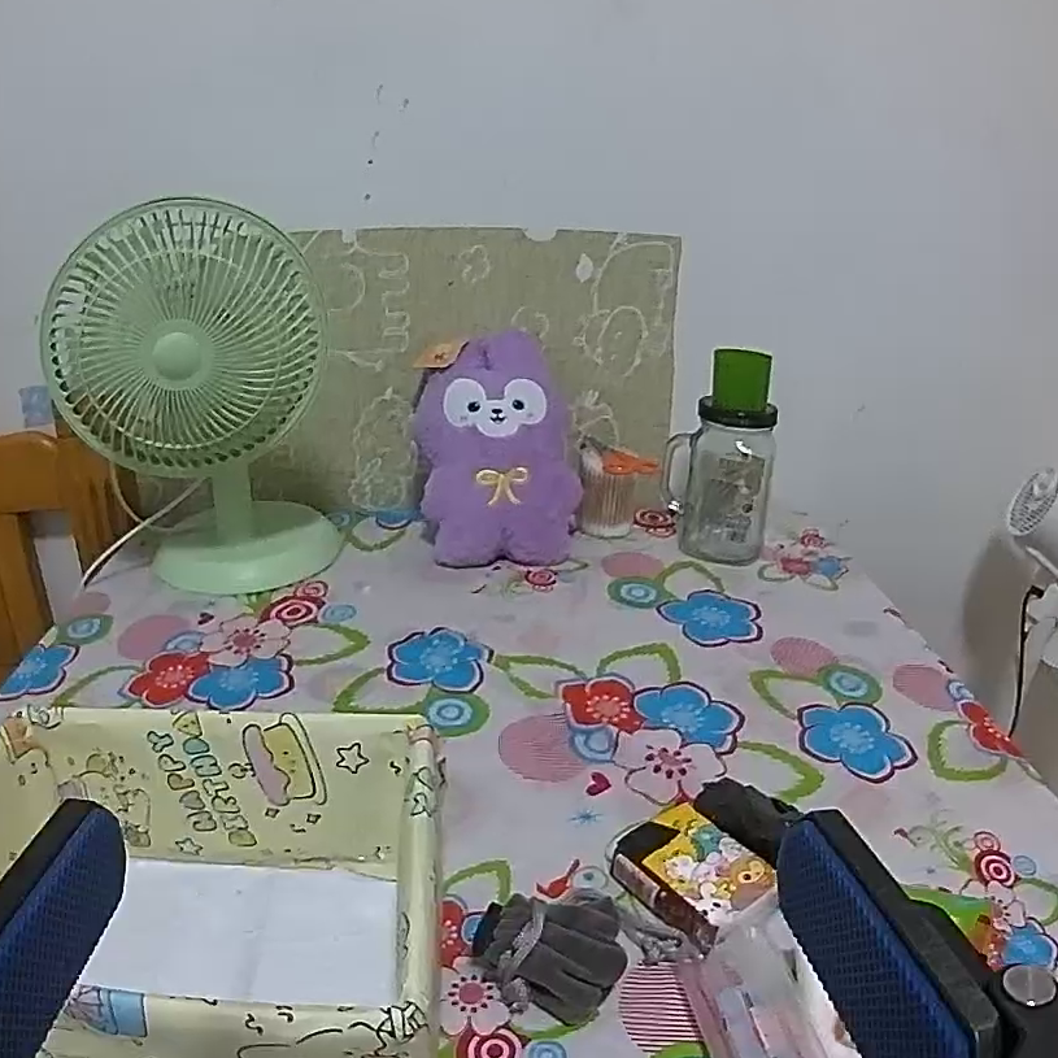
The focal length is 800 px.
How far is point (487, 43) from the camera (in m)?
0.625
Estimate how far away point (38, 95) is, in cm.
62.1
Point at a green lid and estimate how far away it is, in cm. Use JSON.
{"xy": [739, 371], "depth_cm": 63.0}
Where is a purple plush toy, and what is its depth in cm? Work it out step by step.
Location: (493, 418)
Endpoints: (427, 459), (567, 443)
Apparent span = √((567 - 427)² + (459 - 443)²) = 141 px
Actual span ≈ 12.5 cm
Depth = focal length × actual span / apparent span = 800 × 12.5 / 141 = 70.9 cm
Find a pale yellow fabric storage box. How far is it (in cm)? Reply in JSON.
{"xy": [299, 793], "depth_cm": 34.2}
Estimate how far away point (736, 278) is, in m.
0.724
